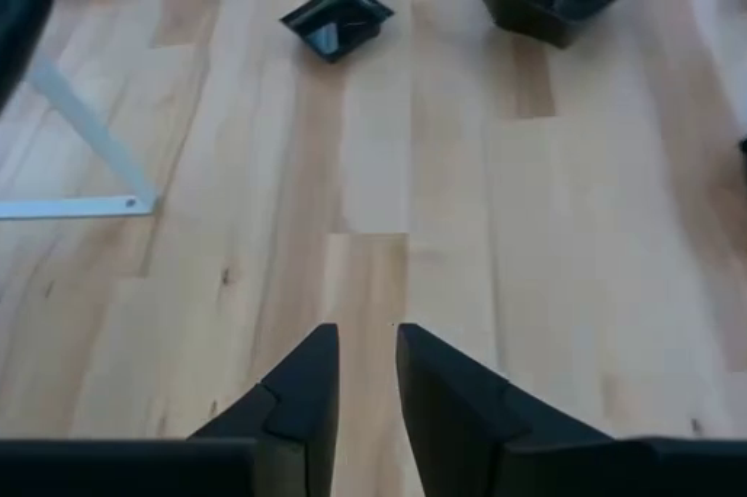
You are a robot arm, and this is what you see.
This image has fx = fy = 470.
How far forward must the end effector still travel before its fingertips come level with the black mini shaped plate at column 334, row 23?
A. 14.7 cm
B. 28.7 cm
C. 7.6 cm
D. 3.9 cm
B
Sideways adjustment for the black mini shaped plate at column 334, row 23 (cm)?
Left 0.6 cm.
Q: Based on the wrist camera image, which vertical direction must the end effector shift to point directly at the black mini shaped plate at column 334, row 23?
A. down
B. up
B
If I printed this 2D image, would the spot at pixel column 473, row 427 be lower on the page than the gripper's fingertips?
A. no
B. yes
B
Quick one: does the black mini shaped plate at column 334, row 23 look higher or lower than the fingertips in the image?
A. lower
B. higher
B
